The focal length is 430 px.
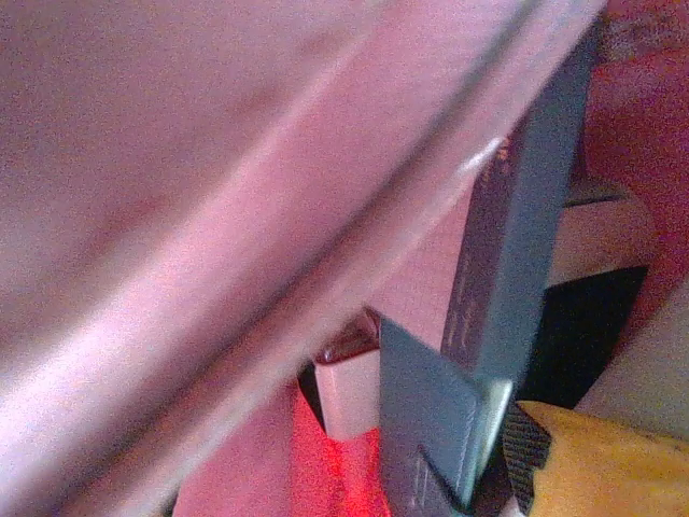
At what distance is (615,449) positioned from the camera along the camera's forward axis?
7.0 cm

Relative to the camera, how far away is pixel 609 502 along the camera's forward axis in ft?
0.199

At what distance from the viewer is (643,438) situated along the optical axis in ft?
0.236

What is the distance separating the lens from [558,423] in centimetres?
7.8

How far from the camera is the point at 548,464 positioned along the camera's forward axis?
78 mm
